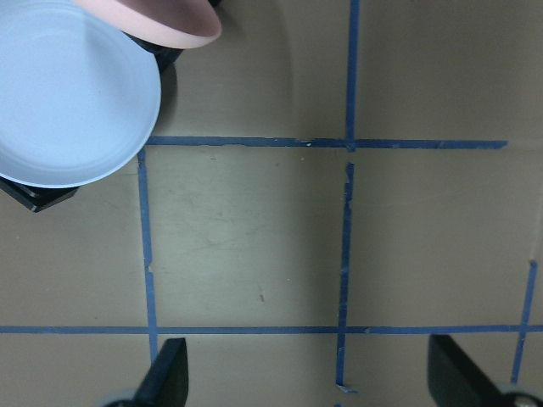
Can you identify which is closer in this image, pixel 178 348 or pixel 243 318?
pixel 178 348

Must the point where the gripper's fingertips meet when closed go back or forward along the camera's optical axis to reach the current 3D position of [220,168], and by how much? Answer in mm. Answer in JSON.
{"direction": "forward", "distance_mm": 298}

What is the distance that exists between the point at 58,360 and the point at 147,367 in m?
0.113

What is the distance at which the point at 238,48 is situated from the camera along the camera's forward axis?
1.407 ft

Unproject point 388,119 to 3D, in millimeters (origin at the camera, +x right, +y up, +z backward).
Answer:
(131, 99, -451)

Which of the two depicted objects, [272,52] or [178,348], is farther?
[272,52]

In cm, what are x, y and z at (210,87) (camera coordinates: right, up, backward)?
(-7.0, 13.1, -43.8)

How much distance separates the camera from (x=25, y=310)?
490mm

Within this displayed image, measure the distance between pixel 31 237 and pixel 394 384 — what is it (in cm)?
50.0

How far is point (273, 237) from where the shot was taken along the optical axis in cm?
47.9

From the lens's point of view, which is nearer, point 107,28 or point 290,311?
point 107,28

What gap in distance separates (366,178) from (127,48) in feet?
0.972

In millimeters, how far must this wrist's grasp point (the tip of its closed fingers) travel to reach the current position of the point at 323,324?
365

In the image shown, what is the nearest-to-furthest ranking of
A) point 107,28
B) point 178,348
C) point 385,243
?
point 178,348 < point 107,28 < point 385,243

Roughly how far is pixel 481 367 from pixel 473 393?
50.5cm

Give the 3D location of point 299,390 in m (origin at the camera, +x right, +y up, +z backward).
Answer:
(0.035, -0.250, -0.530)

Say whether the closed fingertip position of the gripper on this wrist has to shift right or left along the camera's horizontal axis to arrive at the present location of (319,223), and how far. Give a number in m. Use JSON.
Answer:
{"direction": "right", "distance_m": 0.043}

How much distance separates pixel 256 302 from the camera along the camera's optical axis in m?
0.498

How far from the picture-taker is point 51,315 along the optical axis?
0.493 m

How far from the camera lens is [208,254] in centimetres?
48.1

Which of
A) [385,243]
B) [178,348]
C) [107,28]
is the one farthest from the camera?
[385,243]

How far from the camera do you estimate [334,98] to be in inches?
17.47

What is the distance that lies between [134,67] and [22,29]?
0.384 ft

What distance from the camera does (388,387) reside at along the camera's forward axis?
53.3cm

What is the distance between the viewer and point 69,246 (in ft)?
1.553

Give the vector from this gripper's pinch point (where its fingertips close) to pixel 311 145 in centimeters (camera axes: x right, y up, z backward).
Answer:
(3.2, 12.7, -29.5)

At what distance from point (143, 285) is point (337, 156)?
0.284 metres
